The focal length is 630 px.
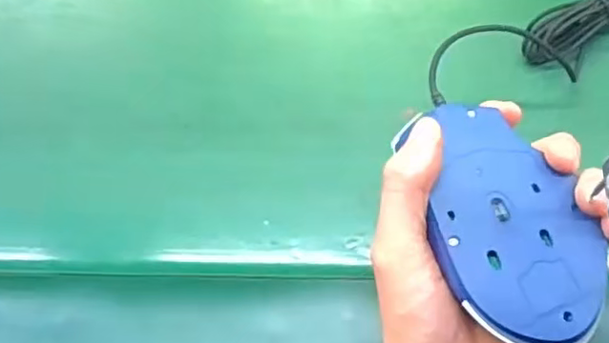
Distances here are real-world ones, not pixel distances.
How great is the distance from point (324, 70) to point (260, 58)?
4.7cm

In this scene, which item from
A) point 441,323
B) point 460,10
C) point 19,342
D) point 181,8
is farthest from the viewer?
point 181,8

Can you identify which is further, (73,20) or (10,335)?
(73,20)

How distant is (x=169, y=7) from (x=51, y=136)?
0.116m

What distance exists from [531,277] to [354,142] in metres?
0.163

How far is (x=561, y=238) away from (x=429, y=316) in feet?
0.214

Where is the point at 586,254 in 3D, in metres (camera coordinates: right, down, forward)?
(0.118, 0.036, 0.254)

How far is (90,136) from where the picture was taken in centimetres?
43.9

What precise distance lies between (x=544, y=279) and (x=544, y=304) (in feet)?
0.034

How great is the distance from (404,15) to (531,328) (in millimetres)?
242

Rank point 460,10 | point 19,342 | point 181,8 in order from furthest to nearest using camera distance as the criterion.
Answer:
point 181,8 > point 460,10 > point 19,342

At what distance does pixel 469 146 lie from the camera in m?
0.278

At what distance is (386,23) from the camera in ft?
1.368

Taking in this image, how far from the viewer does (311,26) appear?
0.431m

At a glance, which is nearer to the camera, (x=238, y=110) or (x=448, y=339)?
(x=448, y=339)

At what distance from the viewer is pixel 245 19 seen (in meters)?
0.443

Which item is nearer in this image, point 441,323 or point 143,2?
point 441,323

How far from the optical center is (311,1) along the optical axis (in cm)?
43.8

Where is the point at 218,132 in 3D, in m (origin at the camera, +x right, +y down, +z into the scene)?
(-0.054, -0.026, 0.418)

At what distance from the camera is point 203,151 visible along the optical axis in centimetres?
41.4

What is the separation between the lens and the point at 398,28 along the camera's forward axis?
16.31 inches

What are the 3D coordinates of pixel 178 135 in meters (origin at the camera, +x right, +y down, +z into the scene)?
(-0.080, -0.024, 0.424)

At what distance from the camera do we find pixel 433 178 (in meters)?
0.264
